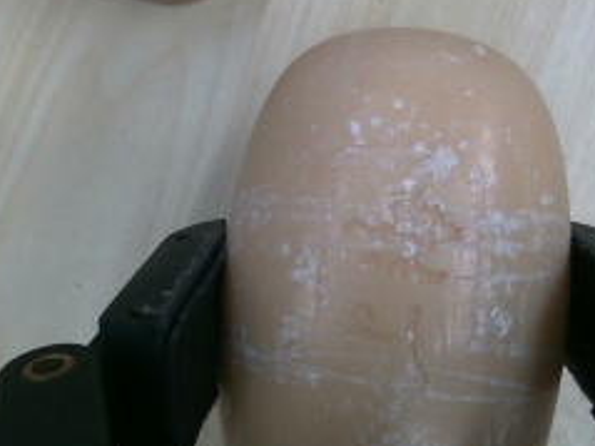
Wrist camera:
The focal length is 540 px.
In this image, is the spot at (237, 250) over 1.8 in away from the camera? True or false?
true
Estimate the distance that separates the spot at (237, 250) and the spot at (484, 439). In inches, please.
1.7 in or so.
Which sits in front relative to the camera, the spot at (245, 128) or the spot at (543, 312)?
It looks like the spot at (543, 312) is nearer.
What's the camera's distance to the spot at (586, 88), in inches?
Estimated at 5.1 in.
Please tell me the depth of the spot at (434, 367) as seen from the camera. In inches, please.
Depth: 2.7 in.
